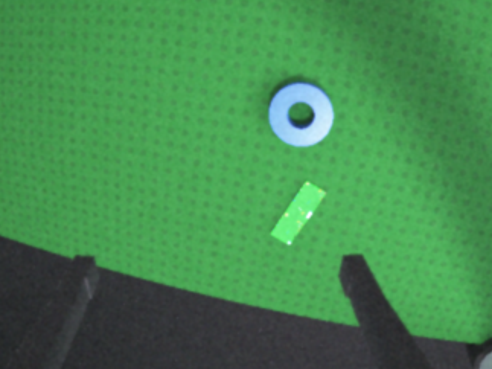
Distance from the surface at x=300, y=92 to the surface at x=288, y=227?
about 0.18m
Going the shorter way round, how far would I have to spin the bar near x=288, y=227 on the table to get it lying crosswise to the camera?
about 61 degrees
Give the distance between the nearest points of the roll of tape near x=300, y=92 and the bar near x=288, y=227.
about 0.05m
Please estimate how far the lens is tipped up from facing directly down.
about 24 degrees
